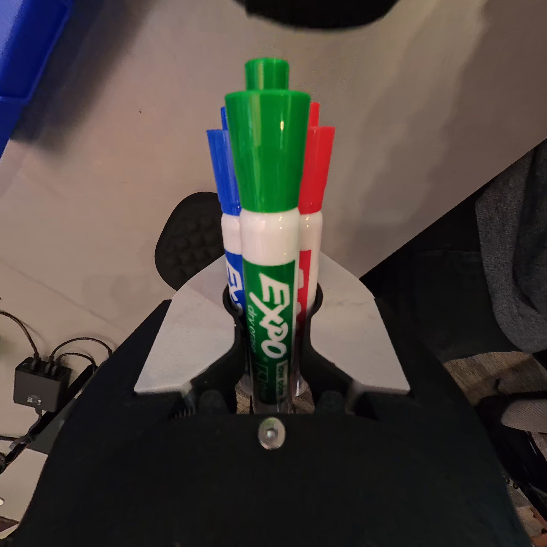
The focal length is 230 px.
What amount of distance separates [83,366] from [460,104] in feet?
2.075

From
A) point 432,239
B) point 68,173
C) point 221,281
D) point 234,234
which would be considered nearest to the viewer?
point 234,234

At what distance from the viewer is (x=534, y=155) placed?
0.797ft

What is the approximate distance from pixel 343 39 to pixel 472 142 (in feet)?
0.491

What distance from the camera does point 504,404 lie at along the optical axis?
35.8 cm

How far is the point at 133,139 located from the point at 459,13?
28.2cm

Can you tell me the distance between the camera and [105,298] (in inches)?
11.40

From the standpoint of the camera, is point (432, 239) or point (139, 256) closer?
point (139, 256)

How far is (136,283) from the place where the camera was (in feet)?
0.922

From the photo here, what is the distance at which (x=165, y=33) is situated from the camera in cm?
17.6

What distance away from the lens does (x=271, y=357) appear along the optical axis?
81mm

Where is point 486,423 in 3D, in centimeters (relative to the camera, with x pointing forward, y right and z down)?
(150.6, 139.8, 98.6)

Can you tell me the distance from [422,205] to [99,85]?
0.318m

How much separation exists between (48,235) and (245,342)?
0.294 metres

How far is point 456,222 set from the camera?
30.5 cm

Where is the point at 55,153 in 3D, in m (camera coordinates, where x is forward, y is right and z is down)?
(0.213, -0.202, -0.111)

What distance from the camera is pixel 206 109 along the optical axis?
0.200 metres

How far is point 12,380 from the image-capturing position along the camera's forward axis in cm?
42.3

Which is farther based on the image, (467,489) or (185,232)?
(185,232)

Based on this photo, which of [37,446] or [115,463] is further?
[37,446]

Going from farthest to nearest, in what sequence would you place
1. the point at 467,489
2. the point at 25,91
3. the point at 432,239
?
the point at 432,239 → the point at 25,91 → the point at 467,489

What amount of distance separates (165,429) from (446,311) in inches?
16.09

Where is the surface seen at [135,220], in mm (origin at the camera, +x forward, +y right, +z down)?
(244, -147, -56)
